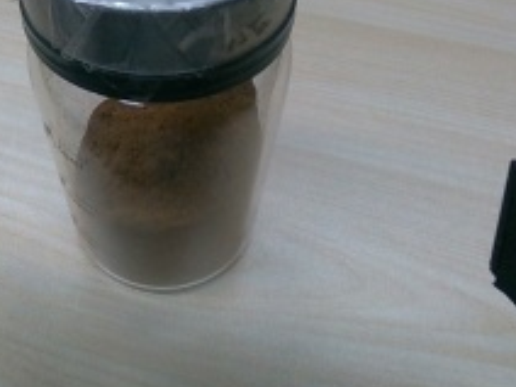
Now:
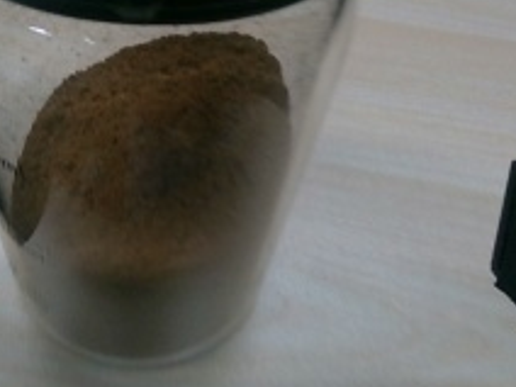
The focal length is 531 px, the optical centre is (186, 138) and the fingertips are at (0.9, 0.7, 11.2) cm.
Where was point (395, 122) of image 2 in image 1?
[377, 121]
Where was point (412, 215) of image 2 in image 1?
[376, 198]
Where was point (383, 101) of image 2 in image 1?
[371, 101]
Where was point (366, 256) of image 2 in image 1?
[332, 228]
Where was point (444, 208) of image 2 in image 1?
[404, 194]
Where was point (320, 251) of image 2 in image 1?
[297, 221]
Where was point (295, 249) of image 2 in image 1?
[279, 218]
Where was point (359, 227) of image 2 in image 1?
[330, 205]
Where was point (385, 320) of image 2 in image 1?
[337, 277]
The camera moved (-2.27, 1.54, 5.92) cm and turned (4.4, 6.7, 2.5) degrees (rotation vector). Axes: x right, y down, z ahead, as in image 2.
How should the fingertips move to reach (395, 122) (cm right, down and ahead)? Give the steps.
Match in image 1: (377, 121)
Lens distortion: small
Without the rotation = (377, 121) rotated by (-4.4, -6.7, -2.5) degrees = (309, 155)
Disparity in x = 309 - 395 = -86 px
Pixels from centre = 309 - 186 = 123 px
Depth = (focal length · move right - pixels from centre · move ahead) / disparity = (531 · (-2.27) - 123 · 5.92) / (-86) = (-1205.37 - 728.16) / (-86) = -1933.53 / (-86) = 22.5 cm
Right of the camera = (x - centre x) · depth / focal length = (395 - 186) · 22.5 / 531 = 8.9 cm
Down from the camera = (y - centre y) · depth / focal length = (122 - 138) · 22.5 / 531 = -0.7 cm
Offset = (right, down, depth) - fingertips = (8.9, -0.7, 22.5) - (0.9, 0.7, 11.2) = (8.0, -1.4, 11.3) cm
Would the fingertips close on that exact spot? no
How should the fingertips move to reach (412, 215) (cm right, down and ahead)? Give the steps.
Match in image 1: (376, 198)
Lens distortion: small
Without the rotation = (376, 198) rotated by (-4.4, -6.7, -2.5) degrees = (313, 230)
Disparity in x = 313 - 412 = -99 px
Pixels from centre = 313 - 186 = 127 px
Depth = (focal length · move right - pixels from centre · move ahead) / disparity = (531 · (-2.27) - 127 · 5.92) / (-99) = (-1205.37 - 751.84) / (-99) = -1957.21 / (-99) = 19.8 cm
Right of the camera = (x - centre x) · depth / focal length = (412 - 186) · 19.8 / 531 = 8.4 cm
Down from the camera = (y - centre y) · depth / focal length = (215 - 138) · 19.8 / 531 = 2.9 cm
Offset = (right, down, depth) - fingertips = (8.4, 2.9, 19.8) - (0.9, 0.7, 11.2) = (7.5, 2.2, 8.6) cm
Would the fingertips close on that exact spot? no
